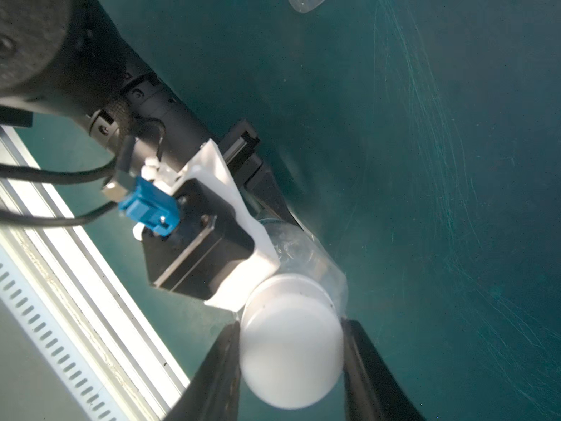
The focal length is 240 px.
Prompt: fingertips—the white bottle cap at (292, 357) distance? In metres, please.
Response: 0.010 metres

